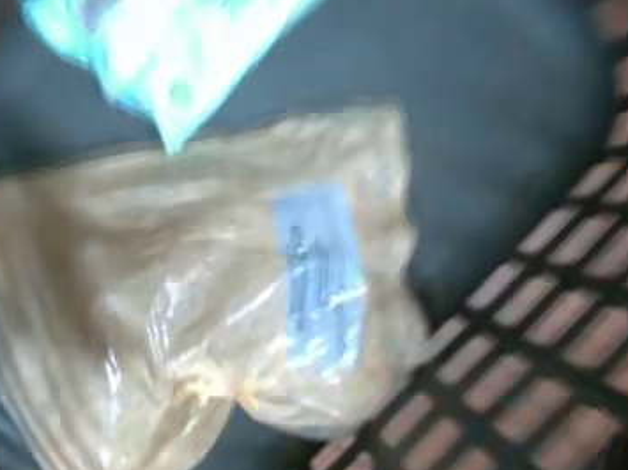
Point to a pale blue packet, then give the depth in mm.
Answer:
[183,7], 231 mm

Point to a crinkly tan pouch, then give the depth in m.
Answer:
(163, 350), 0.231 m

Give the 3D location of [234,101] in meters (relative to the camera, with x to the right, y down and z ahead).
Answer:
(-0.037, -0.061, 0.265)

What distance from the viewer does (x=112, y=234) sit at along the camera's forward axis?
0.250 metres

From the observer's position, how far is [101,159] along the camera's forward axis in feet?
0.836

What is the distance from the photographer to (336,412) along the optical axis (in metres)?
0.250

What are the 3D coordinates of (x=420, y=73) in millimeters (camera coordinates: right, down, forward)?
(51, -78, 283)

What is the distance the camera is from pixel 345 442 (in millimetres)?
261

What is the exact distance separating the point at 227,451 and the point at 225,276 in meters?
0.097

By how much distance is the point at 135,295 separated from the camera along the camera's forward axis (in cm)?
23.6

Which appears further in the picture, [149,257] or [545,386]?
[149,257]

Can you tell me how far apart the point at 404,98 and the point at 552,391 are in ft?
0.495

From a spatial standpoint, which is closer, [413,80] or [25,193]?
[25,193]

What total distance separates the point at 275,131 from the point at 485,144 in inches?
4.20

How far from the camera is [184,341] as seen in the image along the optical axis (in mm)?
232

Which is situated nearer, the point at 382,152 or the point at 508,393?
the point at 508,393

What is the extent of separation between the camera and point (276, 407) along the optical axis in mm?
241

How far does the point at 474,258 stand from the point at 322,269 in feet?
0.296

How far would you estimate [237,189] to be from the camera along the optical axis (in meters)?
0.253
